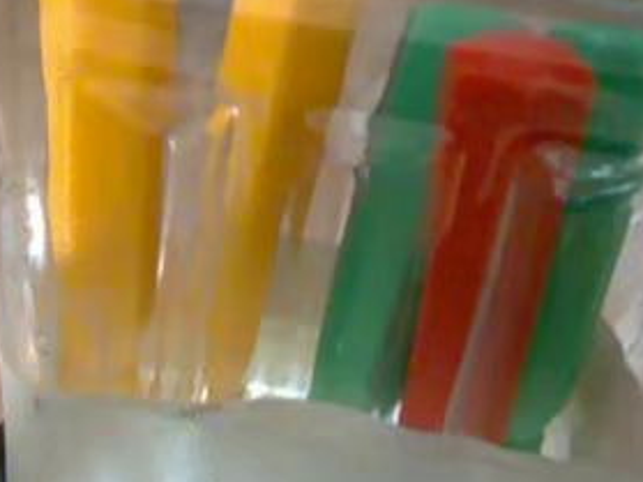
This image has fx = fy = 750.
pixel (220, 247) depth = 7 inches
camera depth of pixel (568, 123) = 7 inches
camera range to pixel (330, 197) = 6 inches
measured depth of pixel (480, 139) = 6 inches
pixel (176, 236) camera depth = 7 inches
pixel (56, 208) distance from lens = 7 inches
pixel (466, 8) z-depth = 6 inches
